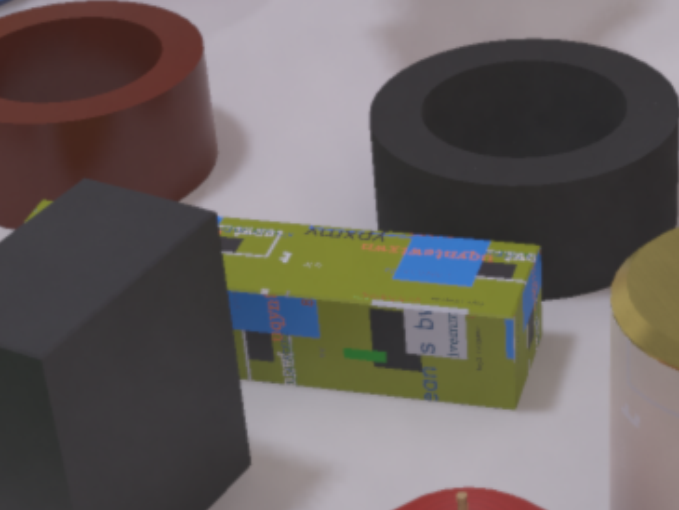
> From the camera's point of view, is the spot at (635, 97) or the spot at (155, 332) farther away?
spot at (635, 97)
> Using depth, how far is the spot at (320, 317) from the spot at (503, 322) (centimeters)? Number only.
6.1
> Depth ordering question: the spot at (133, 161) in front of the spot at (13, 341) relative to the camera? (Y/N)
N.
